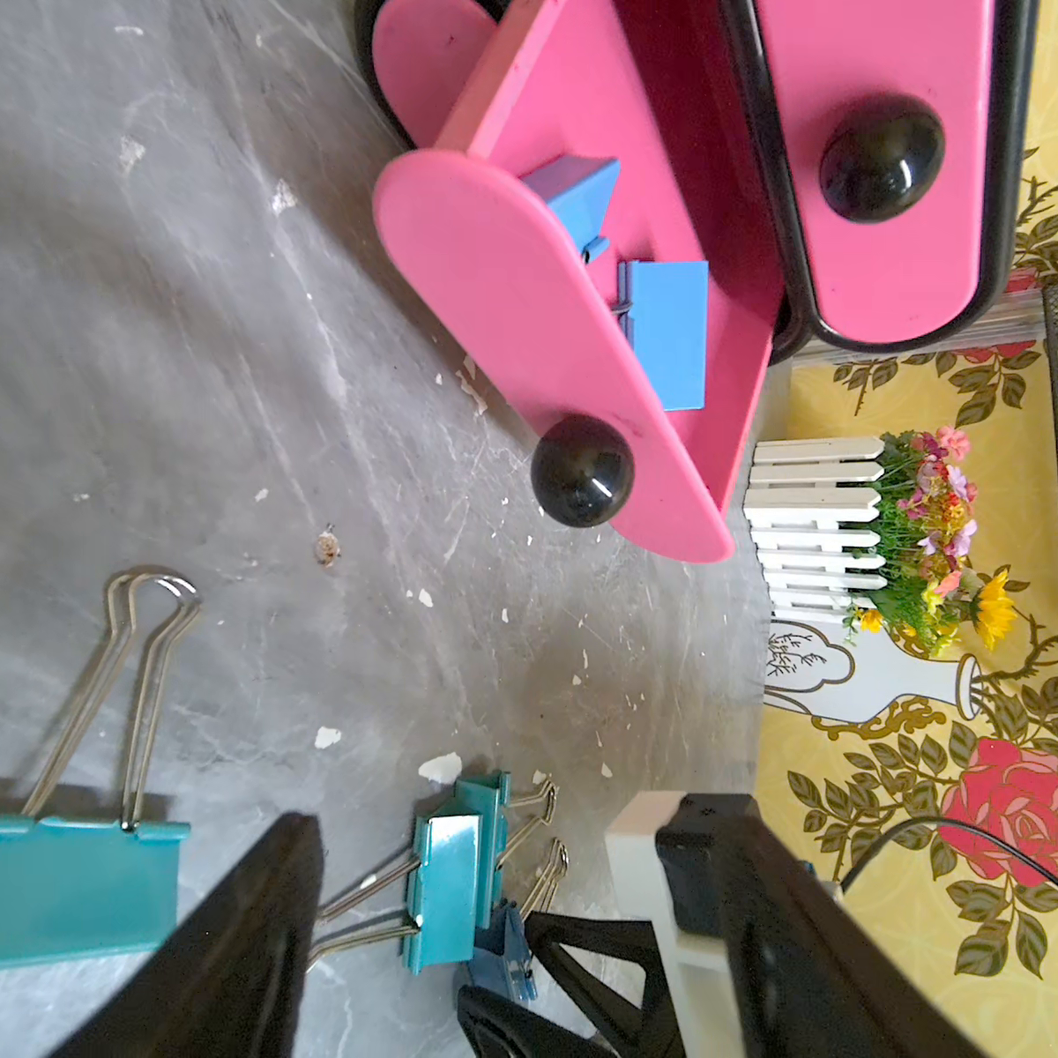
Side to side, the width of the black knob at (883, 156) is about one inch.
